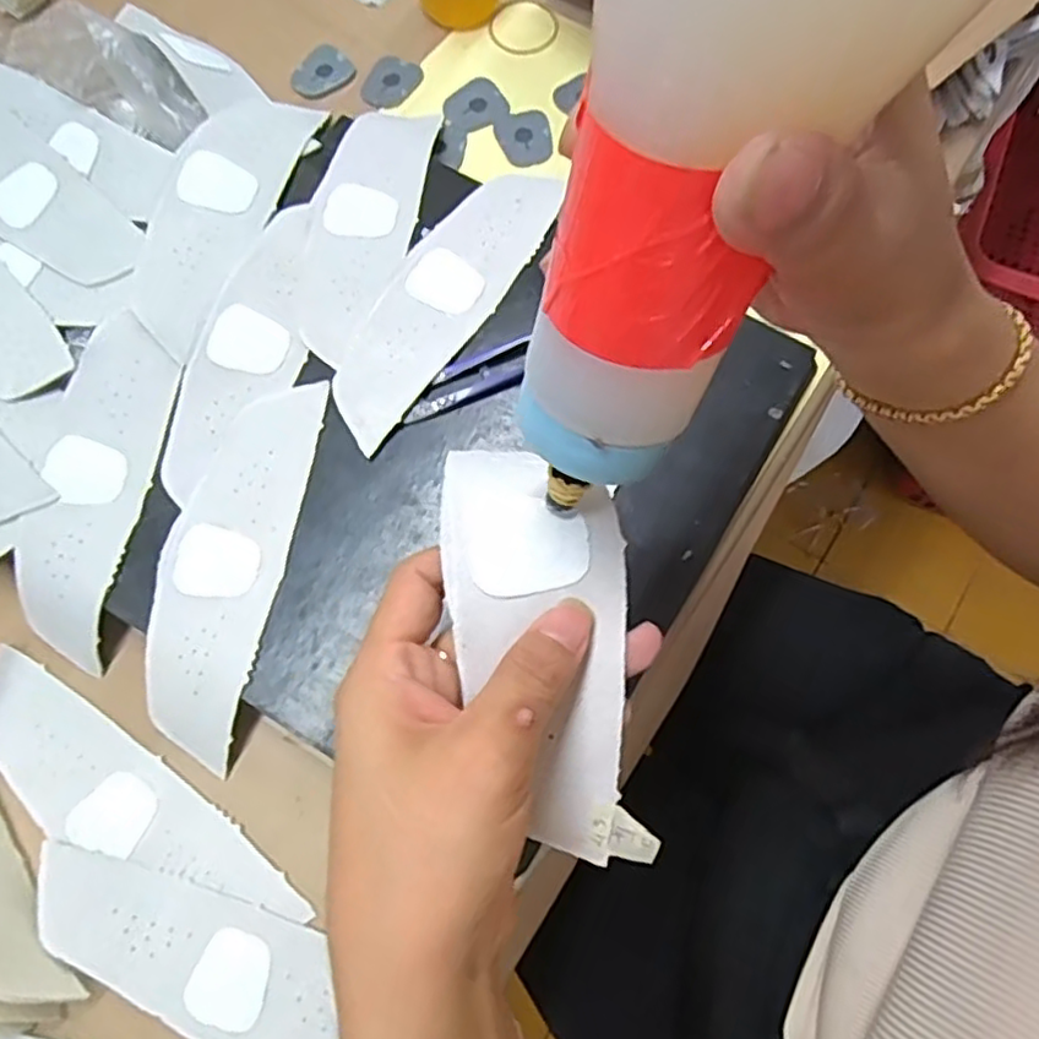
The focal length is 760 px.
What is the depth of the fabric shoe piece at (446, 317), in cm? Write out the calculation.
Endpoints: (549, 177), (344, 421)
Physical size ~ 17.0 cm
Size in pixels = sqrt((549 - 344)**2 + (421 - 177)**2) = 319 px
Distance = focal length * physical size / size in pixels = 760 * 17.0 / 319 = 40.5 cm
